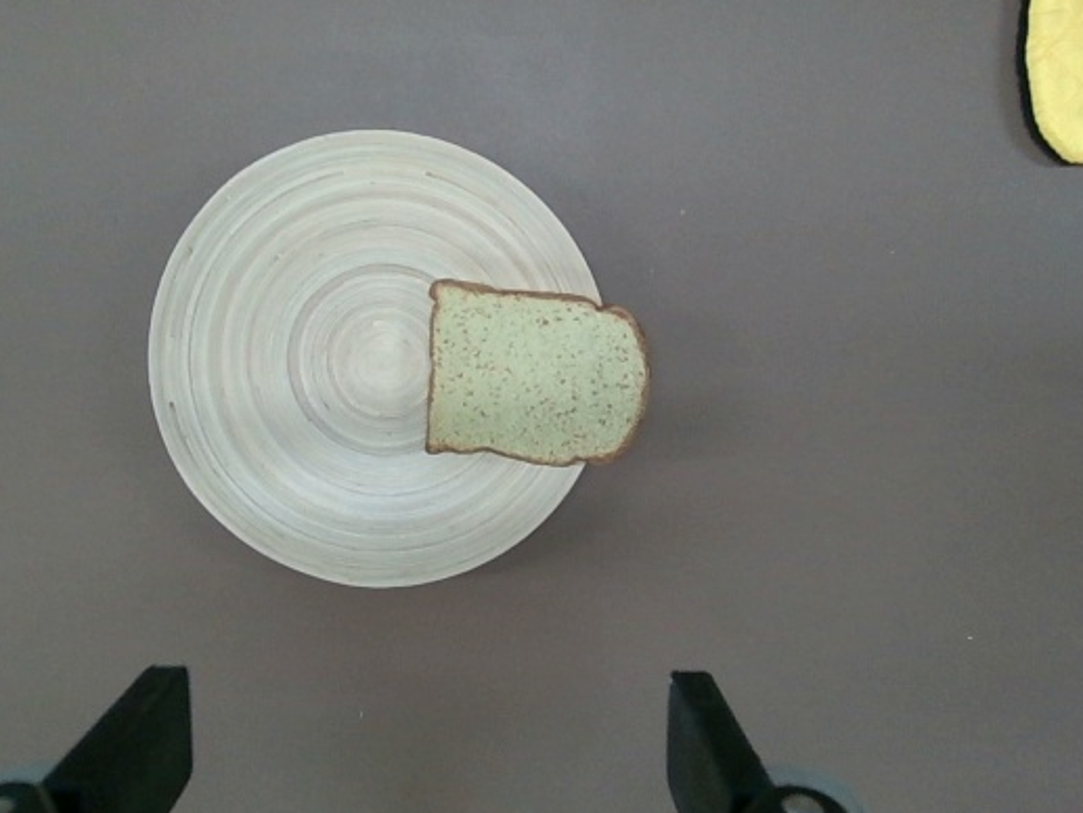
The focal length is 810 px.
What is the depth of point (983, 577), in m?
0.588
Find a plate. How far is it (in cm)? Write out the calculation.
Position in the image: (290, 350)
Edge pixels: (347, 584), (391, 134)
Span in the image = √((391 − 347)² + (584 − 134)²) = 452 px
Actual span ≈ 29.7 cm
Depth = focal length × actual span / span in the image = 810 × 29.7 / 452 = 53.2 cm
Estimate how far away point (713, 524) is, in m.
0.582
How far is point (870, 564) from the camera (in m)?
0.587
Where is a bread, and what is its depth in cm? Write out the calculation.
Position in the image: (541, 376)
Edge pixels: (432, 365), (647, 389)
Span in the image = √((647 − 432)² + (389 − 365)²) = 216 px
Actual span ≈ 13.9 cm
Depth = focal length × actual span / span in the image = 810 × 13.9 / 216 = 52.1 cm
